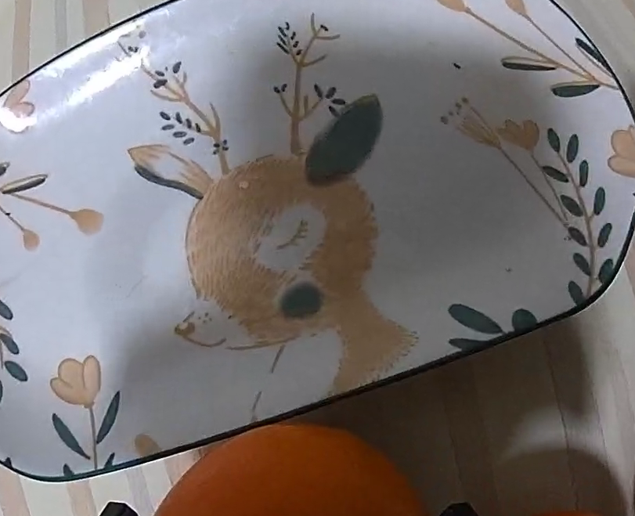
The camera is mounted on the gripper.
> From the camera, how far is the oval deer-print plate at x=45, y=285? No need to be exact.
Somewhere near 16 centimetres.
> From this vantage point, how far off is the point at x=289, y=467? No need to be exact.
Roughly 9 centimetres from the viewpoint.
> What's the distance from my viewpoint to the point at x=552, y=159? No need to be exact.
Close to 16 centimetres.
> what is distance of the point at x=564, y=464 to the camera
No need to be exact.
14 centimetres or so.
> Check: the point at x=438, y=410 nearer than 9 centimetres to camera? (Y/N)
N
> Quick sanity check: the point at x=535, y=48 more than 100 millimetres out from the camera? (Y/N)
Y
